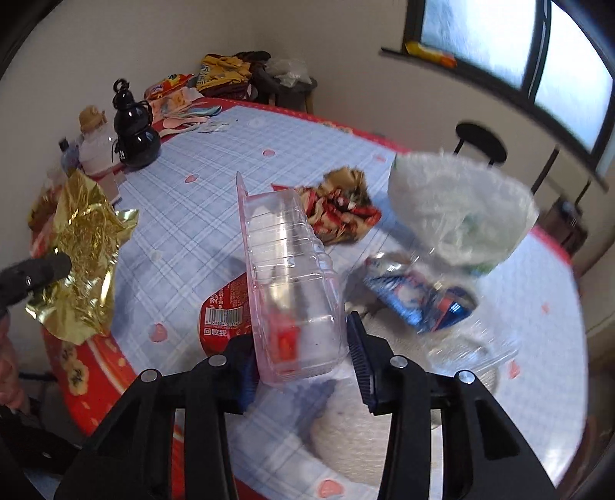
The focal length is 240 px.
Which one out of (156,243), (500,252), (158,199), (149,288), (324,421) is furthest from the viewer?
(158,199)

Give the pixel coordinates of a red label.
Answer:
[227,312]

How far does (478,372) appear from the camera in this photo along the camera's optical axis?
0.157 m

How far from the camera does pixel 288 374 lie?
0.090 metres

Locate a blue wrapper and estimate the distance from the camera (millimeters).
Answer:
(415, 300), 202 millimeters

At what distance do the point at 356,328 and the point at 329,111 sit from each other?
1.393 m

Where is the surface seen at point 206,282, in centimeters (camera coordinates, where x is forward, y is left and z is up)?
(27.6, 12.3, -3.4)

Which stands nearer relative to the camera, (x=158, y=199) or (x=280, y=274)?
(x=280, y=274)

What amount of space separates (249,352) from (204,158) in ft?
1.552

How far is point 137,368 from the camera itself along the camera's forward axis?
204mm

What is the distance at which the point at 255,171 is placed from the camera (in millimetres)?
407

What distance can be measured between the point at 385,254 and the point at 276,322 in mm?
193

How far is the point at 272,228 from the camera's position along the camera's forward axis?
5.46 inches

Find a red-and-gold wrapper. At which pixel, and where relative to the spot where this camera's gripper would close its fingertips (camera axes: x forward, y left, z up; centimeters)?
(342, 208), offset (16.0, -4.4, 9.6)

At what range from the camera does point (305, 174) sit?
1.321ft

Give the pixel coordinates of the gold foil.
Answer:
(85,246)

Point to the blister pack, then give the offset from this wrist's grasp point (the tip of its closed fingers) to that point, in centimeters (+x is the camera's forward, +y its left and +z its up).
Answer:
(288, 262), offset (-0.8, 1.0, 3.3)

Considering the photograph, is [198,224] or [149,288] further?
[198,224]

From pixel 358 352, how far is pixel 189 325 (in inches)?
8.73

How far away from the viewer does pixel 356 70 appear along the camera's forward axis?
93.1cm

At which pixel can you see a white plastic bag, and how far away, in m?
(457, 208), 0.231 m

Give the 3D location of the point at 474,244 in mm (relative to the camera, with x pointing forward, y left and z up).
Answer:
(243, -212, 15)

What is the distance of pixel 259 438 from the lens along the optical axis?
0.177m
